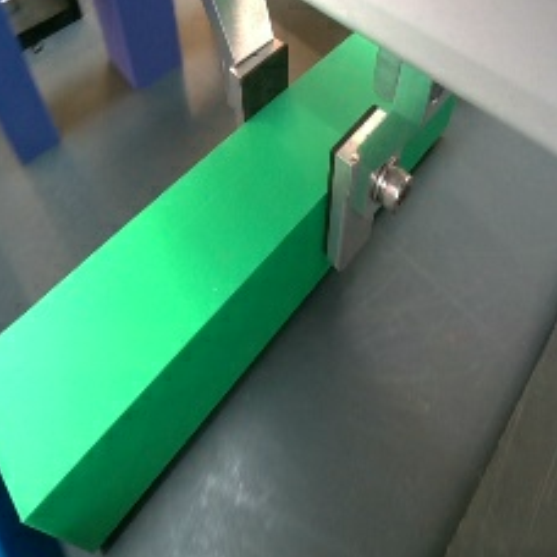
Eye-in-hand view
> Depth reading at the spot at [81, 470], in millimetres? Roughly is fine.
97
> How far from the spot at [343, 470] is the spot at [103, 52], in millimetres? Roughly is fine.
210
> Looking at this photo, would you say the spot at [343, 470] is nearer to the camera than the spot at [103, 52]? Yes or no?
yes
